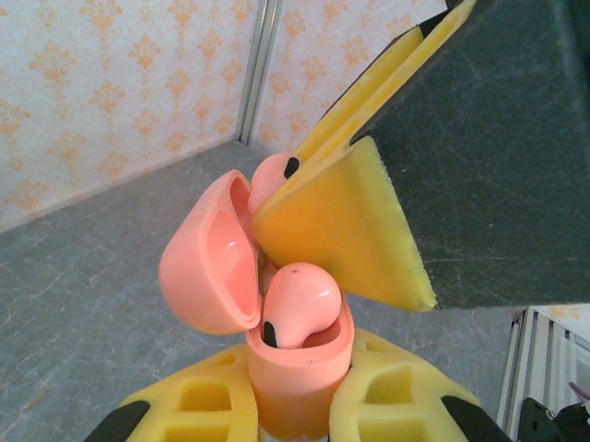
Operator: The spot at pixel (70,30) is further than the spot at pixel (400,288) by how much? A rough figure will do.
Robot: 40 cm
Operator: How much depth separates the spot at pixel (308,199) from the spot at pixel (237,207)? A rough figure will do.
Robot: 2 cm
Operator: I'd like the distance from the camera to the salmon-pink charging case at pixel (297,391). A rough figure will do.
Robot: 6 cm
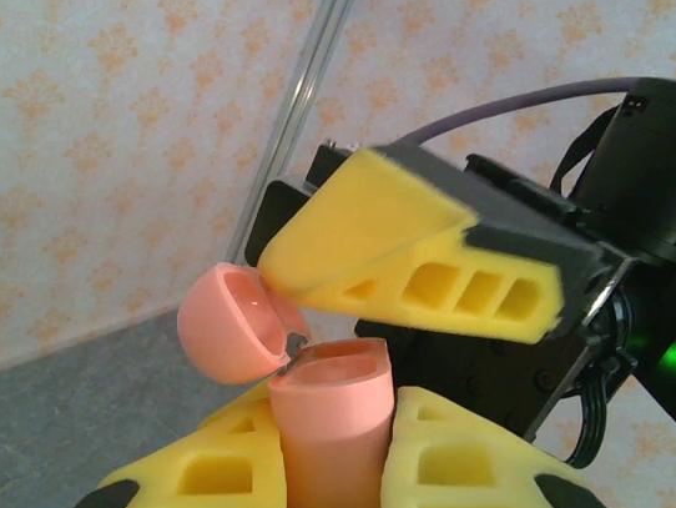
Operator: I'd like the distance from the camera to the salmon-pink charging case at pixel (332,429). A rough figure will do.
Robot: 7 cm
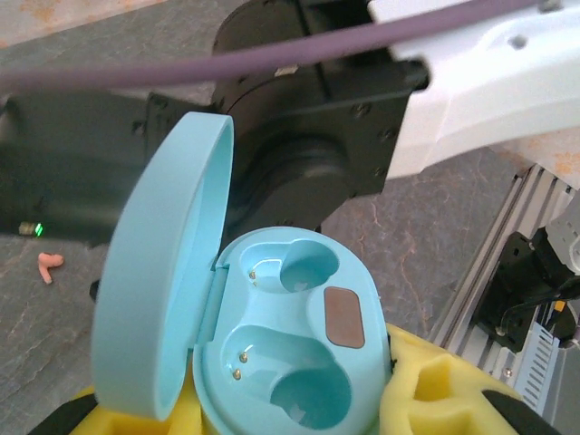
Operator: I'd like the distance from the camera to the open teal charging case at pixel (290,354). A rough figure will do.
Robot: 7 cm
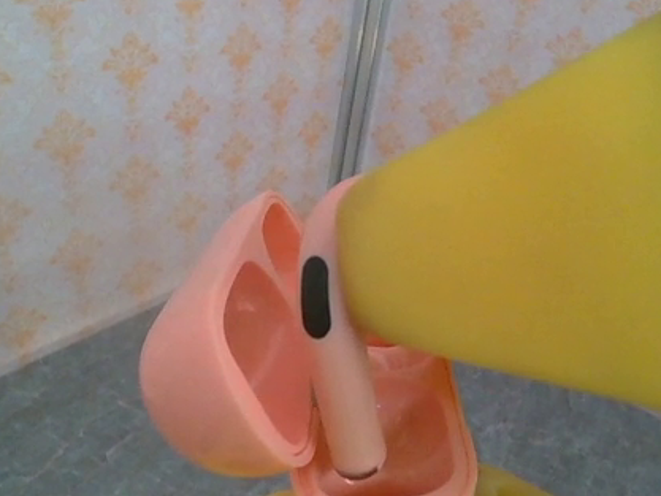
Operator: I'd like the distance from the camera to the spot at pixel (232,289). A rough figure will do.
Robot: 7 cm
